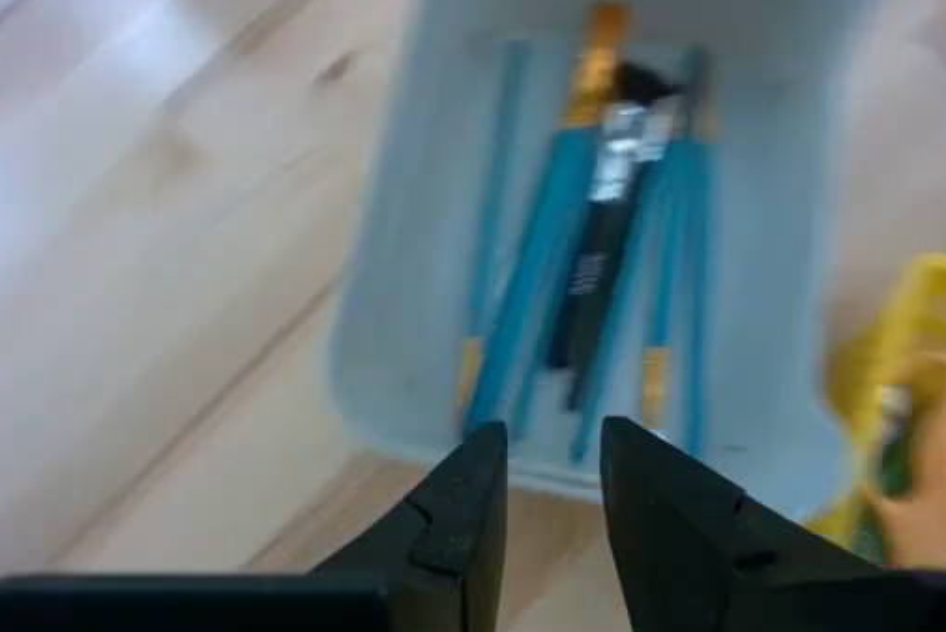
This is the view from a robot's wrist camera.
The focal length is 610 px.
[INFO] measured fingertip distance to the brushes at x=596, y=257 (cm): 13.4
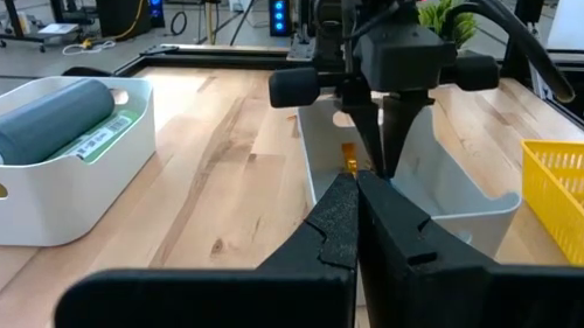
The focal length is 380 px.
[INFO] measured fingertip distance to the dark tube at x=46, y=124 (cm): 34.7
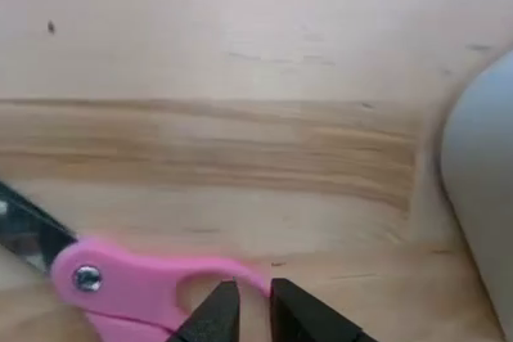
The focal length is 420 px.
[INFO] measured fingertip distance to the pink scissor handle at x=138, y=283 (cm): 3.0
